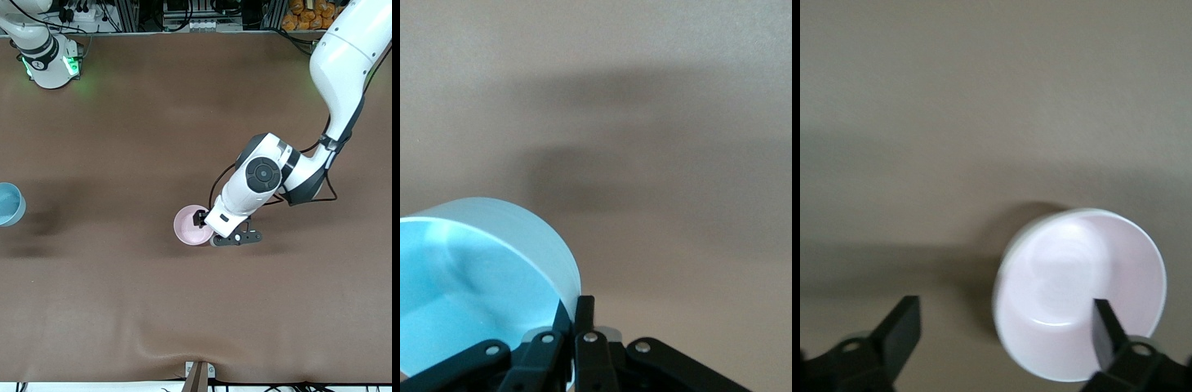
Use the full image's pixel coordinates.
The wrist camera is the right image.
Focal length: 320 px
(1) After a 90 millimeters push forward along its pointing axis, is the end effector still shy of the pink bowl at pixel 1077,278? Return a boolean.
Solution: false
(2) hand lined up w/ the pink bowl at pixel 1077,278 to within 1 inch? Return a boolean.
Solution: false
